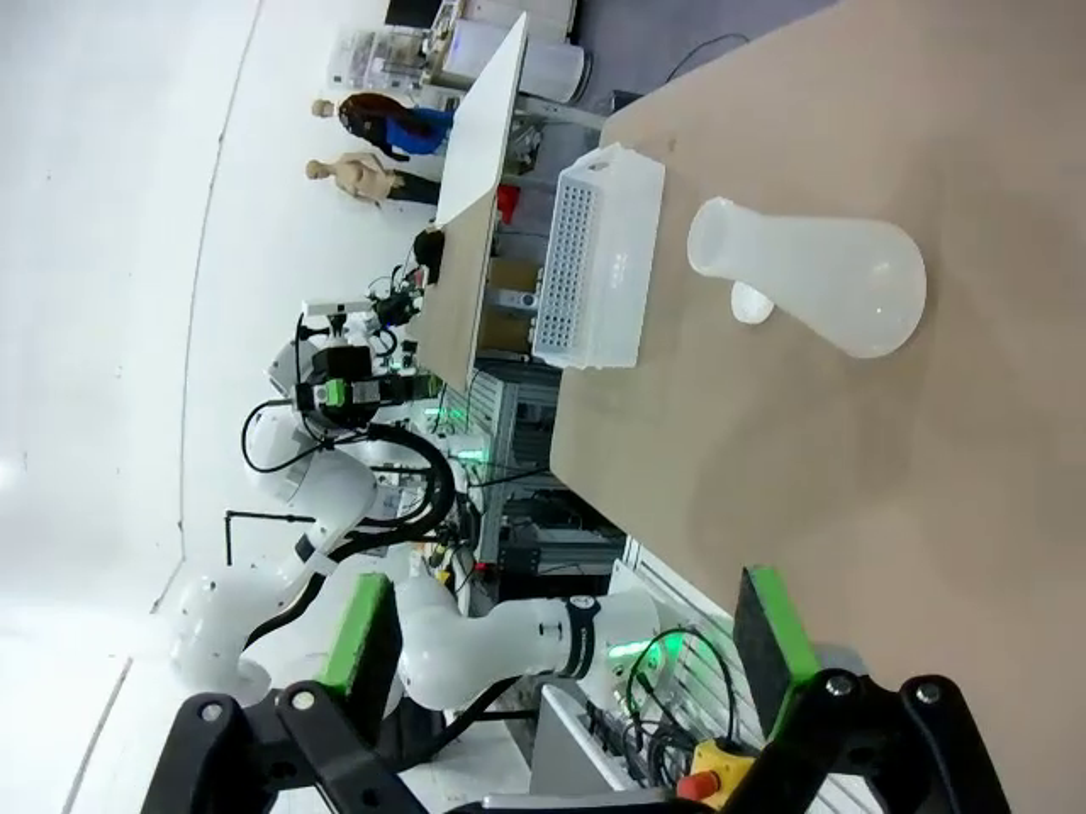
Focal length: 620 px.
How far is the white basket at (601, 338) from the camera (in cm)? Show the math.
Actual size ≈ 27.9 cm
Opposite edges: (582, 366), (617, 145)
Size in pixels = √((617 - 582)² + (366 - 145)²) = 224 px
Distance = focal length · actual size / size in pixels = 620 · 27.9 / 224 = 77.2 cm
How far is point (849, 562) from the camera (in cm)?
42.0
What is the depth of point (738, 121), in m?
0.589
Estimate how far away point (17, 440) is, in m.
3.063
